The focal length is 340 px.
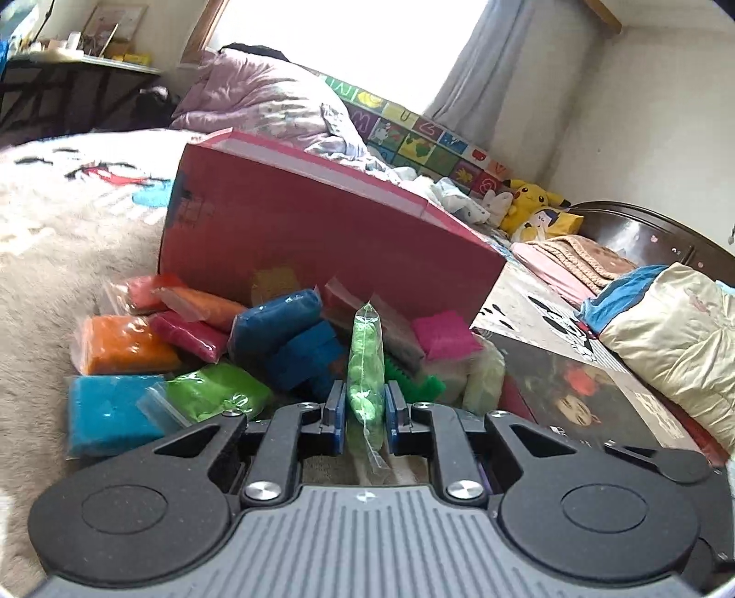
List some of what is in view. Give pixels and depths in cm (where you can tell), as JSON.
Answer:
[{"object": "red box", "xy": [321, 239], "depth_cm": 23.6}, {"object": "bright green bag", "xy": [216, 390], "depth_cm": 14.6}, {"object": "fuzzy beige blanket", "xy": [54, 257]}, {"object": "orange bag", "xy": [123, 344], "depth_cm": 14.2}, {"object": "dark red bag", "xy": [189, 337], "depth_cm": 15.4}, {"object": "flat cyan bag", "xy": [110, 414], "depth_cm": 11.1}]

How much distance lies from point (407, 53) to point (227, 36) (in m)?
0.963

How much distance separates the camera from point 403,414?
0.348 ft

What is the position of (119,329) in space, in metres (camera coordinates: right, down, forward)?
(-0.128, 0.012, 0.147)

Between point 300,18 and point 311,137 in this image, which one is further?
point 300,18

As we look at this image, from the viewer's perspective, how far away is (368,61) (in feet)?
4.848

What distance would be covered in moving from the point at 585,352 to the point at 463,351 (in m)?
0.501

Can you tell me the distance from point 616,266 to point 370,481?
1.234m

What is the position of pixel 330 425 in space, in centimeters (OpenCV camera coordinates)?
(-1.0, 3.6, 10.0)

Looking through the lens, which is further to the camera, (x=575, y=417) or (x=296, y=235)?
(x=575, y=417)

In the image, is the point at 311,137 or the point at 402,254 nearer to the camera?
the point at 402,254

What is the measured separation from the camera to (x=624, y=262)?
1009 millimetres

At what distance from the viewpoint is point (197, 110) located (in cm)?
100.7

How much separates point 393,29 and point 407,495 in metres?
2.023

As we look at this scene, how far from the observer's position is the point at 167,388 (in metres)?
0.131

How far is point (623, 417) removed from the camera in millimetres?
307

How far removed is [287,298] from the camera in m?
0.185

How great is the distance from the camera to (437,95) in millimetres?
1541
